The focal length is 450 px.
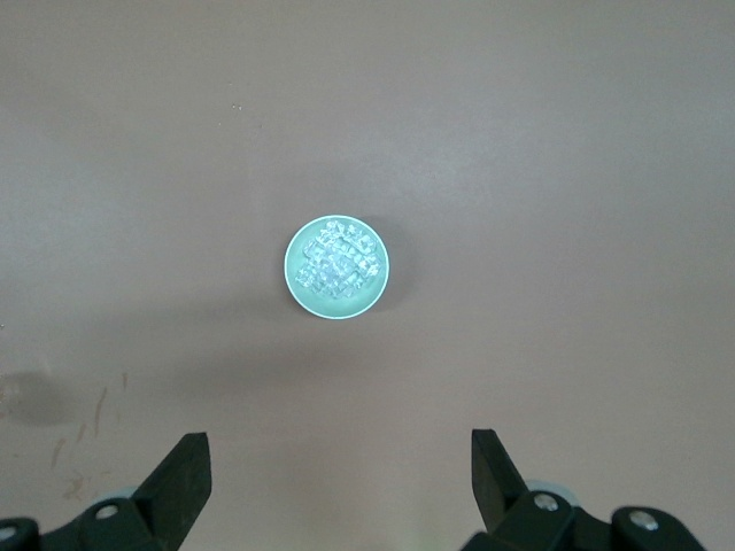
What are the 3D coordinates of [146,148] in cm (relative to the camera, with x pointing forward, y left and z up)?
(59.8, 30.3, 17.5)

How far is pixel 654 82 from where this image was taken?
0.592 metres

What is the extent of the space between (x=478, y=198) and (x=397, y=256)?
0.448 ft

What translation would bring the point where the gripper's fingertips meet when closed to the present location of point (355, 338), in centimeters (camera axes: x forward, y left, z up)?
(46.8, 1.0, -2.6)

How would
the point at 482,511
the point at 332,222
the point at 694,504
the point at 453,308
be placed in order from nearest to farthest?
the point at 482,511
the point at 332,222
the point at 453,308
the point at 694,504

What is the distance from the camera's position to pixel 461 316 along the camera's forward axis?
2.066 feet

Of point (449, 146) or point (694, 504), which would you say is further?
point (694, 504)

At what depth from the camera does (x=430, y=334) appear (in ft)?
2.075

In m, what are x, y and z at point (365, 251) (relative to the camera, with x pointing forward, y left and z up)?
(0.588, 0.006, 0.034)

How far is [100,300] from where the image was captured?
0.623 metres

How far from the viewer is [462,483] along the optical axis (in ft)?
2.176

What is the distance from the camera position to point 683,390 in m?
0.648

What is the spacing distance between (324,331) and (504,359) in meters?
0.262

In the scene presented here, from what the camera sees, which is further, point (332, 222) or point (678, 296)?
point (678, 296)

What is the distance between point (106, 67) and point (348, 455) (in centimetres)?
63.3

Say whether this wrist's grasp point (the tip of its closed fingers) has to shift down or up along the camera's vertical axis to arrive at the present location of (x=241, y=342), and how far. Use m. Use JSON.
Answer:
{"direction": "down", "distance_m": 0.033}

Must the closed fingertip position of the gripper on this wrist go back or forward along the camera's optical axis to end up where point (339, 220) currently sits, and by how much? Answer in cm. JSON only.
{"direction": "forward", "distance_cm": 41.2}

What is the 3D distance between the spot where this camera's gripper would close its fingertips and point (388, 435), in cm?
51.9

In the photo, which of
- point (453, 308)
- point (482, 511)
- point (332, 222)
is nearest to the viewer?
point (482, 511)

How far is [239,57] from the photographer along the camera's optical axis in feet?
1.920

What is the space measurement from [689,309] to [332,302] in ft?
1.675

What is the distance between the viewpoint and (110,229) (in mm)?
610

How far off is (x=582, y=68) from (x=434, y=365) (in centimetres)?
45.3

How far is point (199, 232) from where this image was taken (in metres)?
0.613

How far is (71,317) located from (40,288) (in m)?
0.058

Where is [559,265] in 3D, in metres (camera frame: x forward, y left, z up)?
(0.622, -0.266, 0.016)
